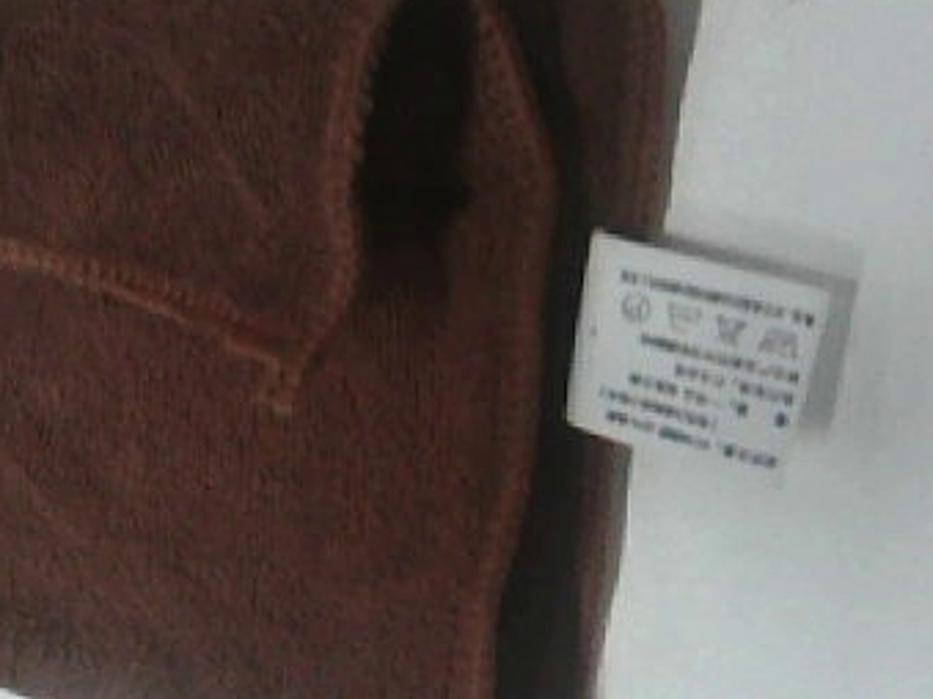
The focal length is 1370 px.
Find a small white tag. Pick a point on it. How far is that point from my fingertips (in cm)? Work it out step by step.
Where the fingertips would meet: pixel (459, 690), depth ≈ 12.0 cm
Small white tag: pixel (711, 361), depth ≈ 17.2 cm
Ahead = object depth − fingertip depth = 17.2 − 12.0 = 5.2 cm
Right of the fingertips ≈ 3.2 cm
Down from the fingertips ≈ -2.8 cm
Distance = √(ahead² + right² + down²) = √(5.2² + 3.2² + (-2.8)²) = 6.7 cm
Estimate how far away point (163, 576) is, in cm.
20.5
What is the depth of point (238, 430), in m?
0.197
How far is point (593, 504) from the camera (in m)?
0.182
